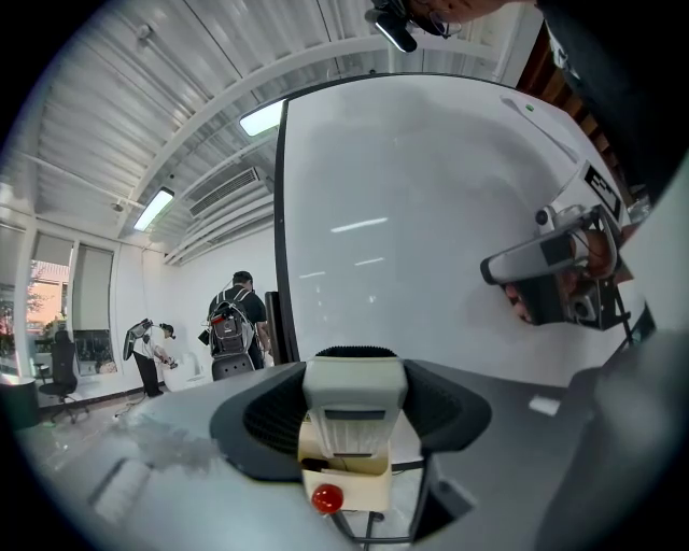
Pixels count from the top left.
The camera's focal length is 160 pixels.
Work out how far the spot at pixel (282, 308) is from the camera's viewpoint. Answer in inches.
8.9 in
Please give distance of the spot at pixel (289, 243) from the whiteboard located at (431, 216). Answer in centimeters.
22.3 cm
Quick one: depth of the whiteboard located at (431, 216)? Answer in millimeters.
225 mm
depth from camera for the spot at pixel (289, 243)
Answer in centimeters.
24.3 cm
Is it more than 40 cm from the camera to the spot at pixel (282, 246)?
No
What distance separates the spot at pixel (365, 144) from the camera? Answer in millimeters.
254 mm
